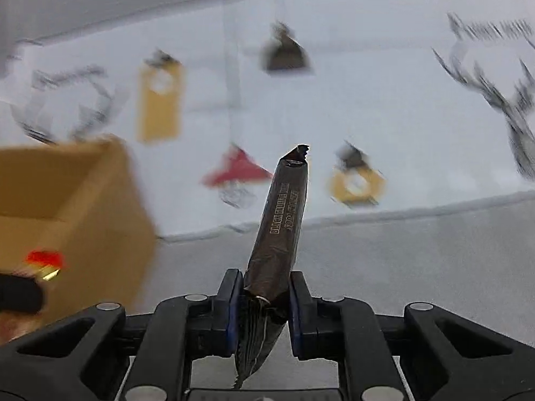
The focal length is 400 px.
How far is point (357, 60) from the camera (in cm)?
47.7
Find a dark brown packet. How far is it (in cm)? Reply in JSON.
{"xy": [264, 306], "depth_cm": 11.8}
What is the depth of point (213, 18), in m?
0.50
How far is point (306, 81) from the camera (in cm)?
47.9
